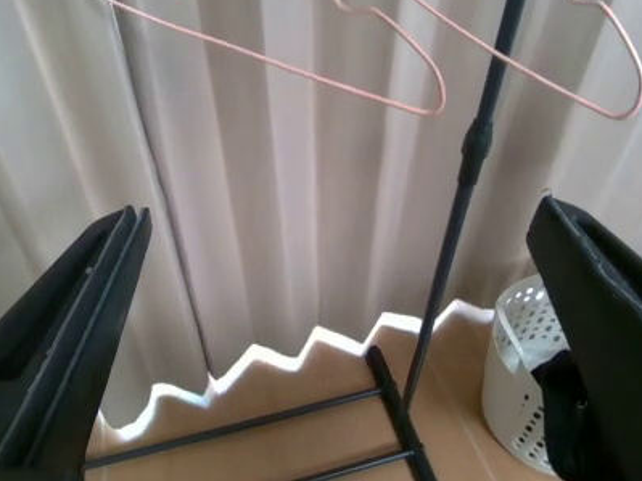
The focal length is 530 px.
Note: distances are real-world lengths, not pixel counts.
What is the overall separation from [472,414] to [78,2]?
118.0cm

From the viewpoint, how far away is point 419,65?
2.908 feet

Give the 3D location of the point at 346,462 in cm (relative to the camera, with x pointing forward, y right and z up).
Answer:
(120.8, 5.8, -50.5)

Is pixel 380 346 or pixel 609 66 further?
pixel 380 346

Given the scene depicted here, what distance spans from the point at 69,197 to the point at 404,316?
929 millimetres

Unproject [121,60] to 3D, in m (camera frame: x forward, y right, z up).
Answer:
(0.694, -0.265, 0.240)

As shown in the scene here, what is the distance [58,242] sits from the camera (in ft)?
2.87

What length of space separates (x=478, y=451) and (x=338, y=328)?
1.438ft

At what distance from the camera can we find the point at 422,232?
123.8 centimetres

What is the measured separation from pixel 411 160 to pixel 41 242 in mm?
705

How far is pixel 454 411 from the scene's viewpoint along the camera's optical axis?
130.6cm

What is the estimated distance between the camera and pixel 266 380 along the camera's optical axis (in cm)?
135.1

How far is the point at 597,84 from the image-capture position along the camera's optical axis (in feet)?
3.34

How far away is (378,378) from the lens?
1.34m

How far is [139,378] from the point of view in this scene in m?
1.23

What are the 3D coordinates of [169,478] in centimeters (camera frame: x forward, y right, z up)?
(116.8, -33.8, -53.2)

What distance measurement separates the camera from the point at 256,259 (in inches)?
43.29

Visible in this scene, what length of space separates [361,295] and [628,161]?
0.68 m

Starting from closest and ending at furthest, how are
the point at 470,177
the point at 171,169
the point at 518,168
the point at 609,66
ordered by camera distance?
the point at 470,177
the point at 171,169
the point at 609,66
the point at 518,168

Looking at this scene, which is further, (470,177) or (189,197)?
(189,197)

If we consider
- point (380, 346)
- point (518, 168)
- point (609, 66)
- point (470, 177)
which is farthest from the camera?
point (380, 346)

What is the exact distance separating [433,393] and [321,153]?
706mm

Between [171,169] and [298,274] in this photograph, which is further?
[298,274]
